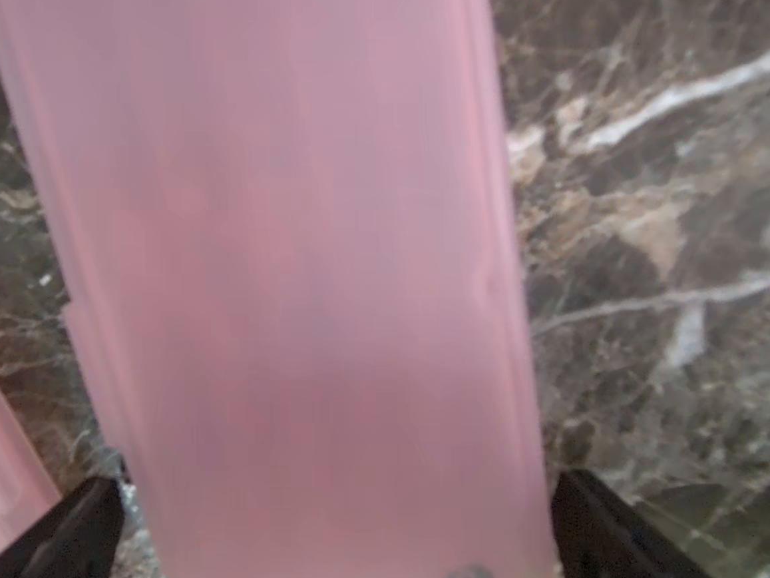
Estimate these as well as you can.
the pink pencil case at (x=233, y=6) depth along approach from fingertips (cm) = 3
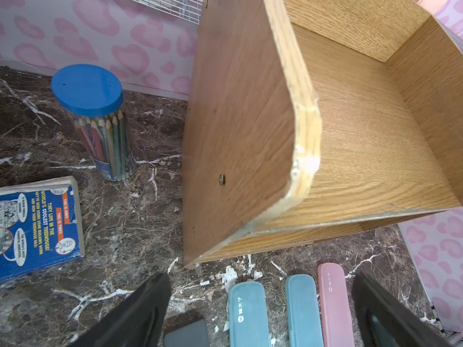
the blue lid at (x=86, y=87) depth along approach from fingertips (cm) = 19
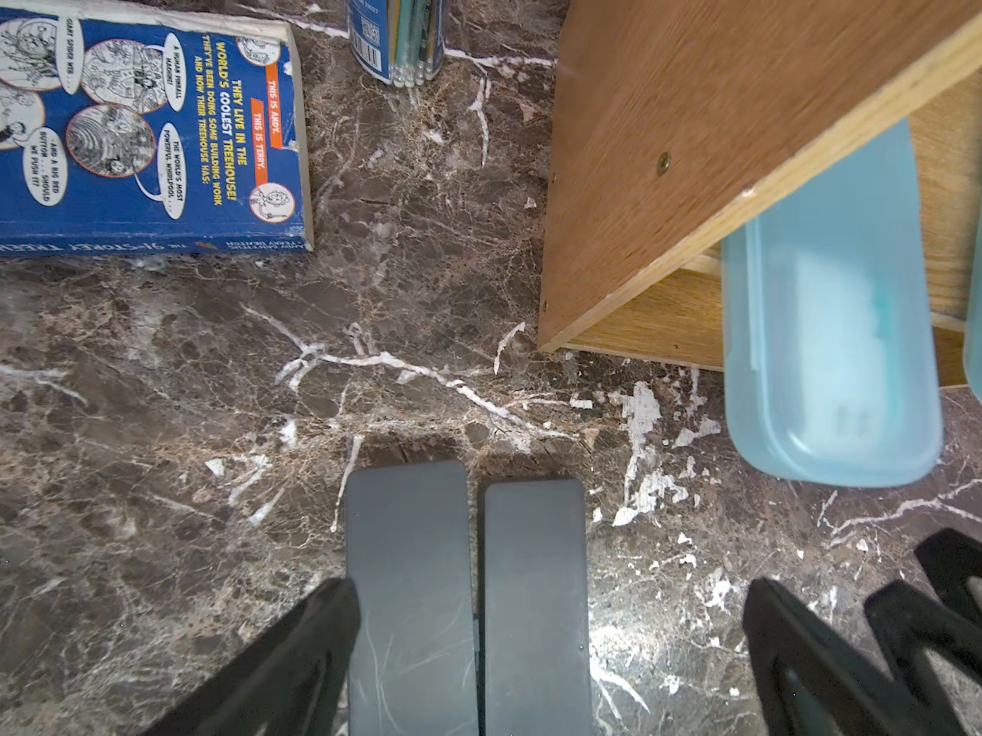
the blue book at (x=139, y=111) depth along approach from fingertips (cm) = 20
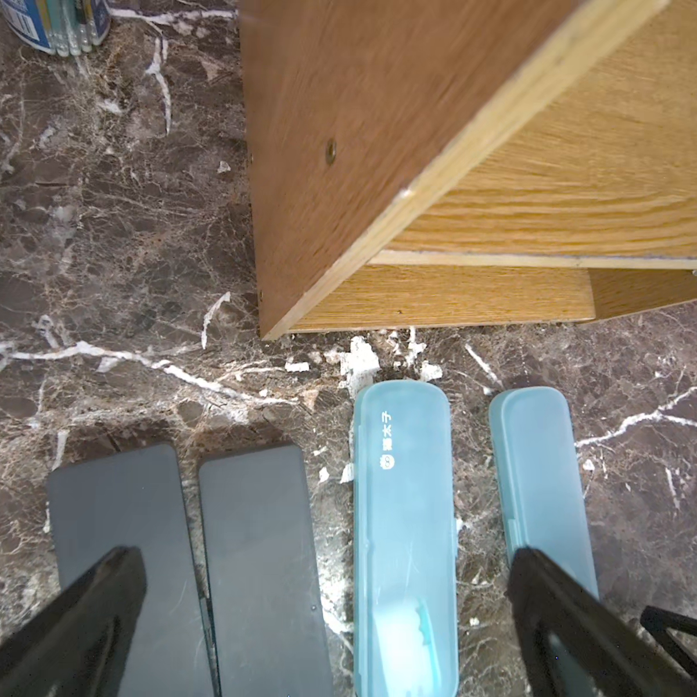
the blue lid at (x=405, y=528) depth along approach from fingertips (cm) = 13
